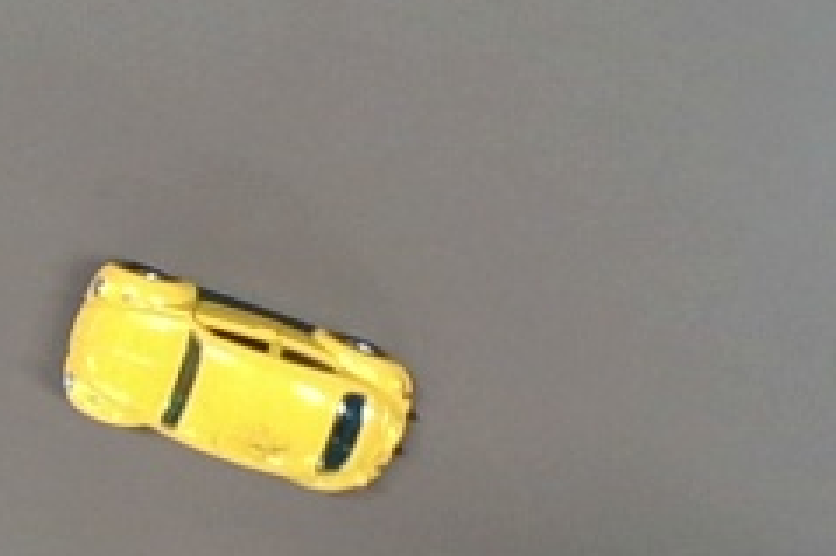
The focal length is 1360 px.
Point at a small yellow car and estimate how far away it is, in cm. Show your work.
Location: (299, 400)
Edge pixels: (73, 327), (402, 436)
Span in pixels = √((402 - 73)² + (436 - 327)²) = 347 px
True span ≈ 10.3 cm
Distance = focal length · true span / span in pixels = 1360 · 10.3 / 347 = 40.4 cm
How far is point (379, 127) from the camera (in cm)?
41.1
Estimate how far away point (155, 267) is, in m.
0.42
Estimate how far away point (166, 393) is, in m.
0.39
